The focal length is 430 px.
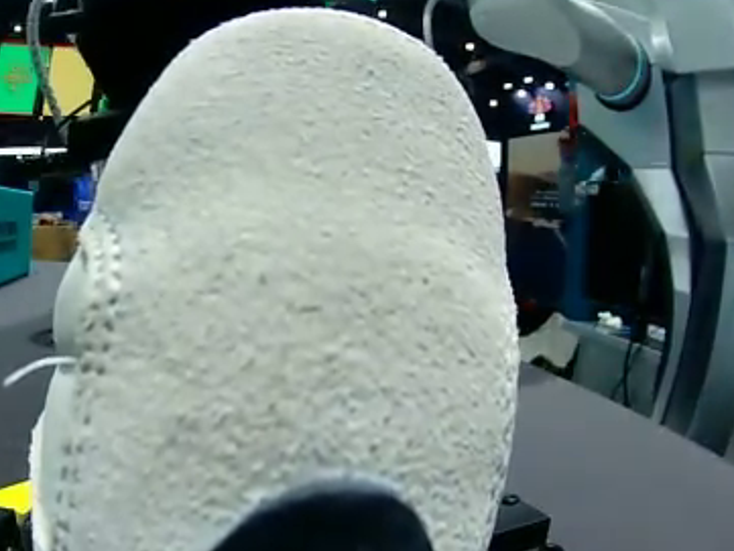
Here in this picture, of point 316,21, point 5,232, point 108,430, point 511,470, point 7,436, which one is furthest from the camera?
point 5,232

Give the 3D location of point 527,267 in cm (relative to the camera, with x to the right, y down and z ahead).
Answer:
(169.6, -12.0, 429.6)

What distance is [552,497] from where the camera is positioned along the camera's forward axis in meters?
0.171

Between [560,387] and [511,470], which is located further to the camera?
[560,387]

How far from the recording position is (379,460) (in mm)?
46

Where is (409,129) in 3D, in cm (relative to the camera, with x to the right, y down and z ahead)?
(0.7, -2.1, 6.0)

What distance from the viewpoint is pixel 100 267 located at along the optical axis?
0.143ft

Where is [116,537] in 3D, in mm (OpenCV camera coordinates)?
(-26, 30, 36)

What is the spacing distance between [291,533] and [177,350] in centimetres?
2.4

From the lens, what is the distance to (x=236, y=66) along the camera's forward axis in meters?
0.053

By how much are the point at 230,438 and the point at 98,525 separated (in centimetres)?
2.0

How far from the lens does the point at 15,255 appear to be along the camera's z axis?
18.73 inches

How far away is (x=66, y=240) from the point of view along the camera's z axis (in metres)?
2.588

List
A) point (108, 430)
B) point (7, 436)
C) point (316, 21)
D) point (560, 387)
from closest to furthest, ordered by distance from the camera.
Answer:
point (108, 430) → point (316, 21) → point (7, 436) → point (560, 387)

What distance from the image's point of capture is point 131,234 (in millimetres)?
46

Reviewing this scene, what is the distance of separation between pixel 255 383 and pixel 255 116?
0.034 metres

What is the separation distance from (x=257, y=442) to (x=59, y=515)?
0.027 m

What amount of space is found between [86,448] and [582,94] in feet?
2.532

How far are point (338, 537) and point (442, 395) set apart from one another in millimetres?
21

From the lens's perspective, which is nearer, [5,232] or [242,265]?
[242,265]

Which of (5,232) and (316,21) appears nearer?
(316,21)

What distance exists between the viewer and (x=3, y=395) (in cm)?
16.0

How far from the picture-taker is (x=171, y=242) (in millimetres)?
46
